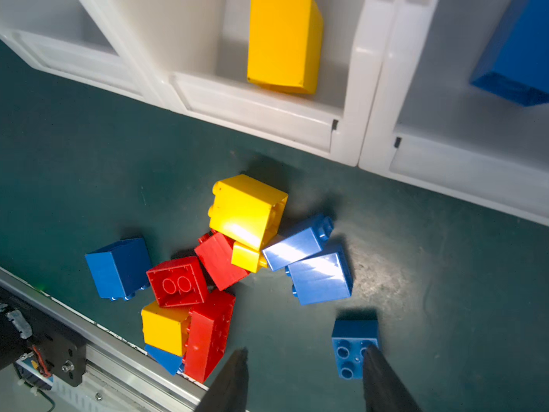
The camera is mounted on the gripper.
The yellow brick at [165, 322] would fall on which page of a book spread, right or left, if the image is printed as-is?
left

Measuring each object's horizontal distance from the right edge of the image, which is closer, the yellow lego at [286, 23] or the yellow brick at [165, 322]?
the yellow lego

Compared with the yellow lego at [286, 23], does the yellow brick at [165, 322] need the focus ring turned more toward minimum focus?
no

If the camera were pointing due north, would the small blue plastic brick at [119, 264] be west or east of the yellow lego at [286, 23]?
west

